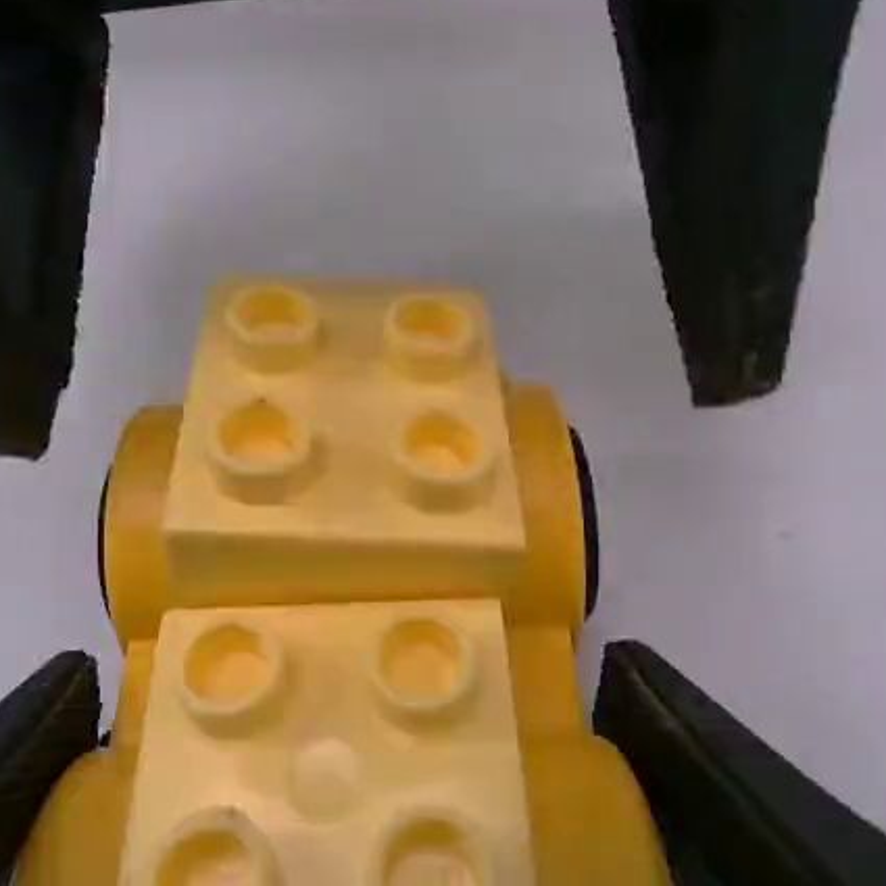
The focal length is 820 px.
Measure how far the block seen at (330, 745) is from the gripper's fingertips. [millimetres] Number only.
29
